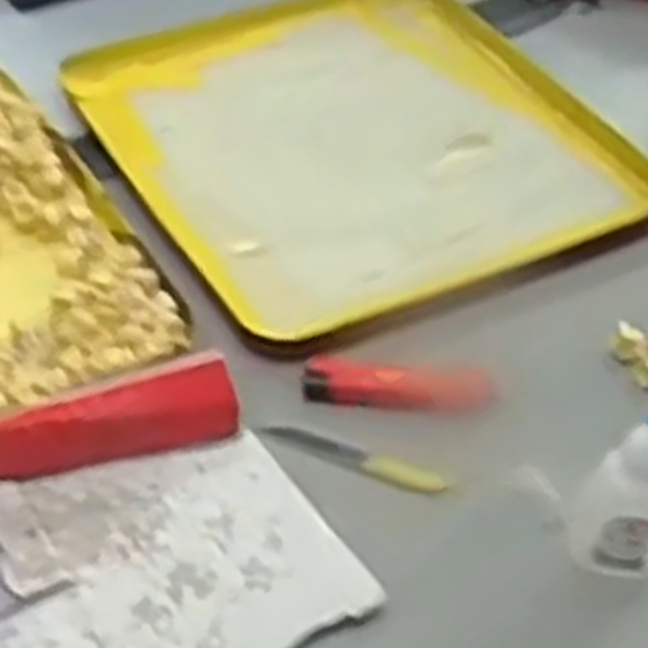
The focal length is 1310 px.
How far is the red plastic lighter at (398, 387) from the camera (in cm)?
54.7
